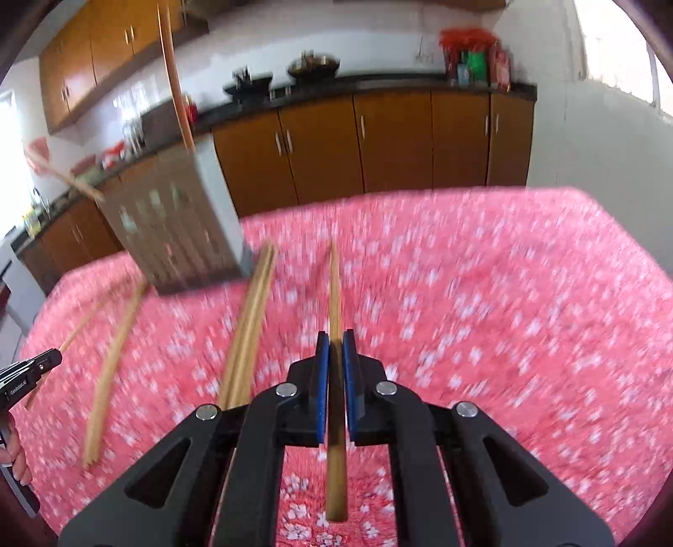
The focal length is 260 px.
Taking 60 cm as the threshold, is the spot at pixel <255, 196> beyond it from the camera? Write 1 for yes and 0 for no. 1
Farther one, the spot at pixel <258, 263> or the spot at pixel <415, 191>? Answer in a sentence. The spot at pixel <415, 191> sits farther back.
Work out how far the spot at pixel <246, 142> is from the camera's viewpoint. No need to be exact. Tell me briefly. About 119 cm.
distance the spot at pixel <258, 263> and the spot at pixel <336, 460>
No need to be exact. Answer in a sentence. I get 24 cm.
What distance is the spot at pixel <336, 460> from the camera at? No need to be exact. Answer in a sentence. That's 9 cm.
